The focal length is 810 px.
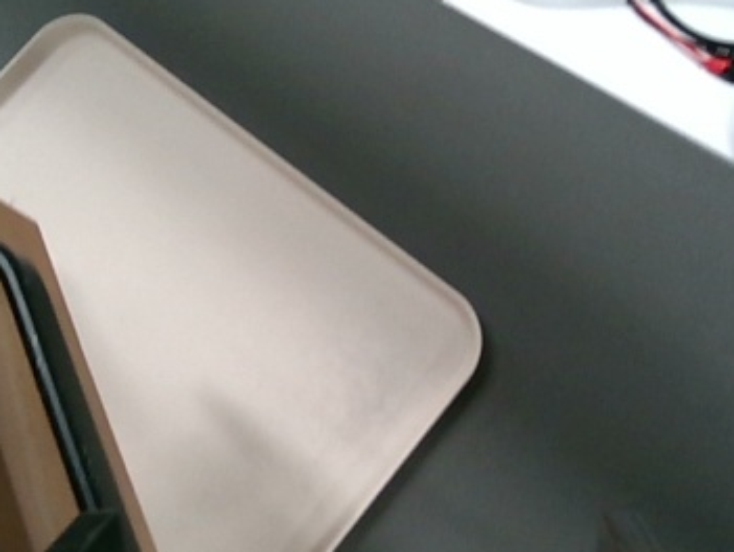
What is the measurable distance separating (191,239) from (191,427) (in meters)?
0.117

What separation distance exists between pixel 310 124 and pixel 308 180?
40mm

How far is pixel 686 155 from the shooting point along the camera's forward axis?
18.49 inches

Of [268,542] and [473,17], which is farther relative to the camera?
[473,17]

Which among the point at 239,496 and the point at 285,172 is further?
the point at 285,172

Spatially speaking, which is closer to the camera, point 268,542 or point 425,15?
point 268,542

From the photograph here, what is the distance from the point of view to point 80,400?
7.91 inches

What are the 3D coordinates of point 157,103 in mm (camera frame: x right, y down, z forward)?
(-140, -116, 543)

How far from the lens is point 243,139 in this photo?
523 millimetres

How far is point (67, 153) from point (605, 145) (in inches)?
13.80

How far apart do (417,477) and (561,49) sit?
0.281m

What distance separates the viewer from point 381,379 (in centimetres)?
47.0

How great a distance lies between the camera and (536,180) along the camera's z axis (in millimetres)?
483

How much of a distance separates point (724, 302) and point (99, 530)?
15.58 inches

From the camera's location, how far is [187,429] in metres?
0.483

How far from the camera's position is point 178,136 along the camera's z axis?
21.00 inches

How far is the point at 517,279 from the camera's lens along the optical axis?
0.471 meters

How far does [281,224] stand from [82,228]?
0.436 ft

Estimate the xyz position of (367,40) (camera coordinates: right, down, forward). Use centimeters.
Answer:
(0.0, -15.5, 52.7)

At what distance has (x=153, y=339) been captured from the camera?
501 mm

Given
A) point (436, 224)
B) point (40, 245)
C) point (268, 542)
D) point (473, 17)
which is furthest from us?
point (473, 17)

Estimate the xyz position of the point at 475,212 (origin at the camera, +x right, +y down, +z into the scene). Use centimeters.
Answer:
(6.6, -3.9, 48.5)

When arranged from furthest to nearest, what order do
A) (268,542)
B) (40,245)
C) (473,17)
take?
(473,17) → (268,542) → (40,245)
